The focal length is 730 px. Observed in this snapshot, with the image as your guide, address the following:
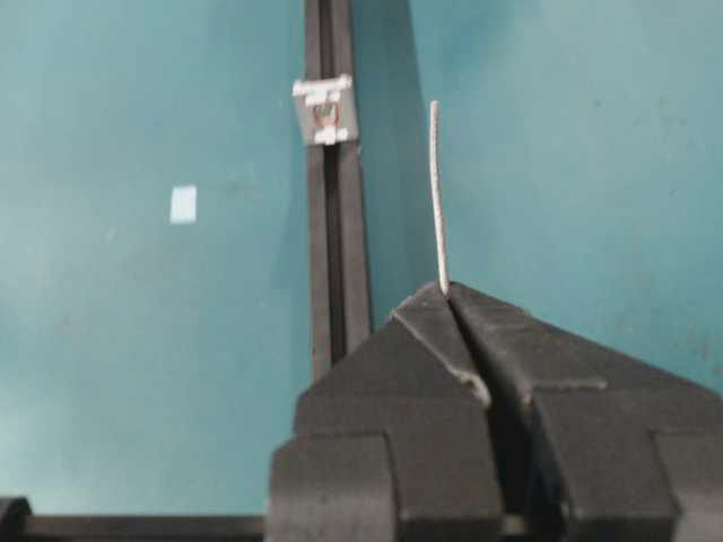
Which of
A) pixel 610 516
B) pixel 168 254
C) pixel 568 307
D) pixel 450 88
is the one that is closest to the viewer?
pixel 610 516

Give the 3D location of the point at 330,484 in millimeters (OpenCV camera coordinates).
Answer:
(-3, 20, 71)

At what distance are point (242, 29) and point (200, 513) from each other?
238 millimetres

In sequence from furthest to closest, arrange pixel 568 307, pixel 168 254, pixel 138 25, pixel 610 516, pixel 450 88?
1. pixel 138 25
2. pixel 450 88
3. pixel 168 254
4. pixel 568 307
5. pixel 610 516

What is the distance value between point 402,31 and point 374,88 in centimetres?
4.0

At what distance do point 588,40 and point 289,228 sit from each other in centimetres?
16.5

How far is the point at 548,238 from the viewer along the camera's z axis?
28.4 cm

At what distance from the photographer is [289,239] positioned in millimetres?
298

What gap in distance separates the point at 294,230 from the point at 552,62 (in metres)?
0.14

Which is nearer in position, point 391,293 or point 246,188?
point 391,293

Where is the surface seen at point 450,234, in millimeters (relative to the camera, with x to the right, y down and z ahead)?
(37, -19, 291)

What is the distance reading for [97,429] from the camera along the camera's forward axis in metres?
0.26

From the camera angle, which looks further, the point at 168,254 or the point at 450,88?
the point at 450,88

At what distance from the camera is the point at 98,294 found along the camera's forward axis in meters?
0.29

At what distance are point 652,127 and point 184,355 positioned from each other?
0.694 feet

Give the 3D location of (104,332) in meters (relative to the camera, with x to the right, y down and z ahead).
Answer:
(-0.098, 0.020, 0.285)

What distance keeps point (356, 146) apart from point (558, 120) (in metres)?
0.10

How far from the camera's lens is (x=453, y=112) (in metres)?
0.32

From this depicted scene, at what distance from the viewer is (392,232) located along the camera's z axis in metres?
0.29

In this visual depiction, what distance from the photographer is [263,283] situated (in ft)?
0.94

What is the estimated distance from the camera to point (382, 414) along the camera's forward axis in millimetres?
82

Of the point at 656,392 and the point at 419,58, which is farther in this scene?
the point at 419,58

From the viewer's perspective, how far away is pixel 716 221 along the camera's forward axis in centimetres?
27.8
